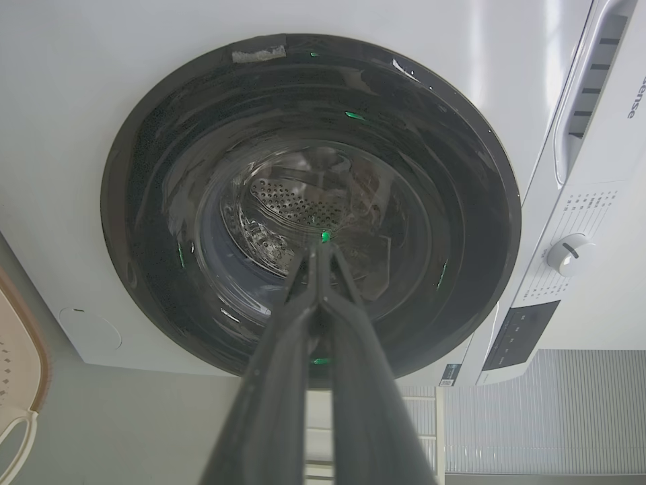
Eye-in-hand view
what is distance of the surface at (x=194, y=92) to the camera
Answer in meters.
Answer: Approximately 0.308 meters.
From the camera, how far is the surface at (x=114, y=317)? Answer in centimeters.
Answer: Roughly 55.0 centimeters from the viewpoint.
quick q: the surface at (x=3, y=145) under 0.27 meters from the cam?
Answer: No.
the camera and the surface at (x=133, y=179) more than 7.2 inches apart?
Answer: Yes.
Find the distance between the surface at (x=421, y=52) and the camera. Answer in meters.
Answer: The surface at (x=421, y=52) sits about 0.301 meters away.
